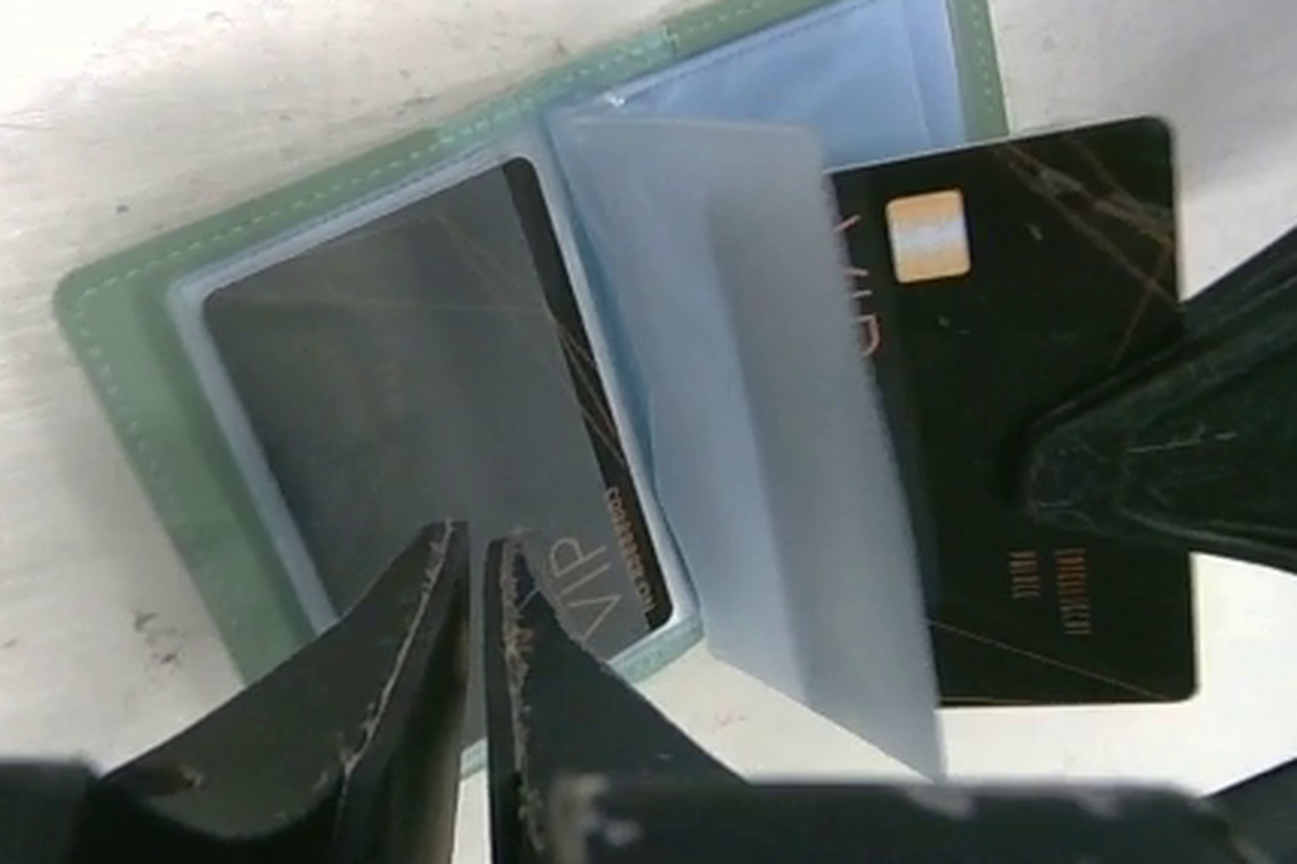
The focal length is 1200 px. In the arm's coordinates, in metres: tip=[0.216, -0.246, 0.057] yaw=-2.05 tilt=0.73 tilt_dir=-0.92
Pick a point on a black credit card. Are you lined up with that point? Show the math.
Black credit card: pixel (410, 362)
Going straight down, the gripper lands at: (385, 467)
Gap right in the image ≈ 0.004 m
Gap up in the image ≈ 0.018 m
Image right, in the arm's axes = (cos(yaw), sin(yaw)) = (cos(-2.05), sin(-2.05)) = (-0.461, -0.887)
Image up, in the arm's axes = (-sin(yaw), cos(yaw)) = (0.887, -0.461)
Move = gap right × image right + gap up × image up = 0.004 × (-0.461, -0.887) + 0.018 × (0.887, -0.461) = (0.014, -0.012) m
Target = tip + move = (0.216, -0.246) + (0.014, -0.012) = (0.230, -0.258) m
Length of the move = √(0.014² + (-0.012)²) = 0.018 m
Lined up (within 0.02 m)? 0.018 < 0.02, so yes
